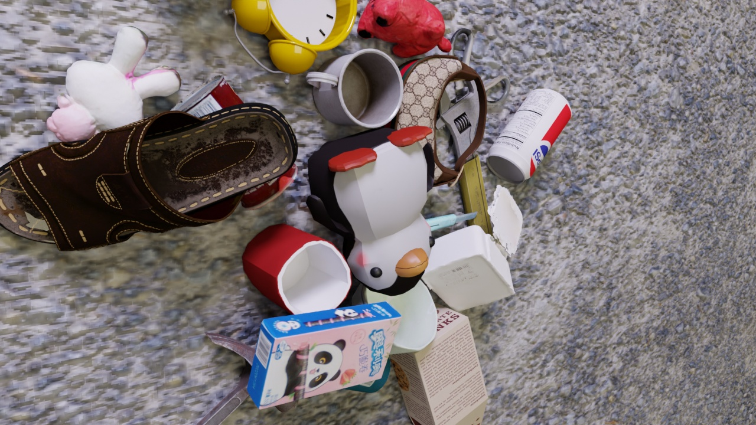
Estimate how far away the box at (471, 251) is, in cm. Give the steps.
Edges: (497, 185), (497, 300)
True size ~ 15.8 cm
Size in pixels = 300 - 185 = 115 px
Focal length ~ 540 px
Depth = focal length * true size / size in pixels = 540 * 15.8 / 115 = 74.2 cm
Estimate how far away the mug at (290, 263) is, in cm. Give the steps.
Edges: (243, 269), (350, 270)
True size ~ 11.8 cm
Size in pixels = sqrt((350 - 243)**2 + (270 - 269)**2) = 107 px
Depth = focal length * true size / size in pixels = 540 * 11.8 / 107 = 59.6 cm
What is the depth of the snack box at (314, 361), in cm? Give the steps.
Edges: (251, 365), (392, 342)
True size ~ 14.8 cm
Size in pixels = sqrt((392 - 251)**2 + (365 - 342)**2) = 143 px
Depth = focal length * true size / size in pixels = 540 * 14.8 / 143 = 55.9 cm
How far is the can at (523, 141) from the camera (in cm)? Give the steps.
Edges: (557, 92), (499, 178)
True size ~ 15.0 cm
Size in pixels = sqrt((557 - 499)**2 + (178 - 92)**2) = 104 px
Depth = focal length * true size / size in pixels = 540 * 15.0 / 104 = 77.9 cm
